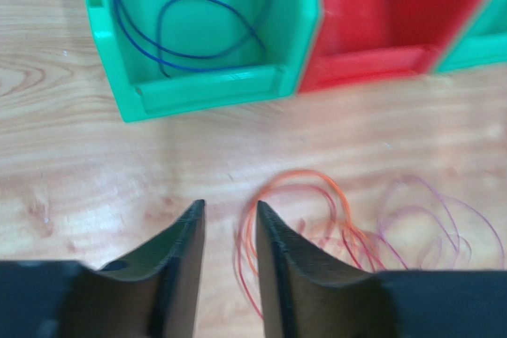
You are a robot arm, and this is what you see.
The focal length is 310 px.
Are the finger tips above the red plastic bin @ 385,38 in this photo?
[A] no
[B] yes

[A]

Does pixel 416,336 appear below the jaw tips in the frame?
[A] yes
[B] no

[A]

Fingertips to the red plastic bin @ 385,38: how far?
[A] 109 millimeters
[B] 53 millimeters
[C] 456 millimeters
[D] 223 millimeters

[D]

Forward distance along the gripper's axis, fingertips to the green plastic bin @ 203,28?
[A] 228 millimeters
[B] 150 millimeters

[B]

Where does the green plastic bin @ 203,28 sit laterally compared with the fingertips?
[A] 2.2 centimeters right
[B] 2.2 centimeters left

[B]

